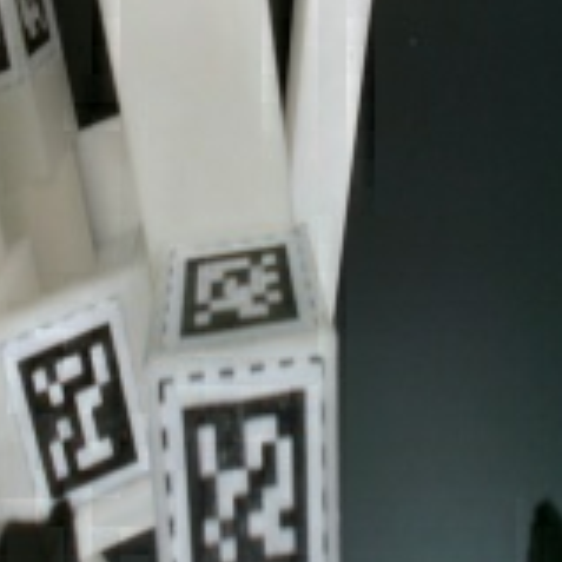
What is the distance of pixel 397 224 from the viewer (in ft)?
0.717

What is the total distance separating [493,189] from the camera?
21.9cm

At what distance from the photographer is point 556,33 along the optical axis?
0.208 m

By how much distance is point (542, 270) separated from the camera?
22.8 centimetres

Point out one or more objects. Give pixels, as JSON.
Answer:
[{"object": "tagged cube", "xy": [249, 461]}]

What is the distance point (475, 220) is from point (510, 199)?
0.014 m

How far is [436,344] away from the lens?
231mm

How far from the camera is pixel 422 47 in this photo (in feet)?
0.672

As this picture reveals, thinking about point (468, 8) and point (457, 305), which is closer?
point (468, 8)

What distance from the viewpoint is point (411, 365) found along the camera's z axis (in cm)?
23.2

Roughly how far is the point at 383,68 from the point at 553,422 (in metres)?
0.117

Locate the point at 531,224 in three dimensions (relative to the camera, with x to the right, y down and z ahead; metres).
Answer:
(0.099, -0.013, 0.223)

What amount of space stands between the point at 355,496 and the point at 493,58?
0.115m

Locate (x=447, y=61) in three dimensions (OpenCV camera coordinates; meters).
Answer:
(0.061, -0.045, 0.207)

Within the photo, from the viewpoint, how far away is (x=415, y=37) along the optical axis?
0.204 meters

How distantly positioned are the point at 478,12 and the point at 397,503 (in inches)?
4.69
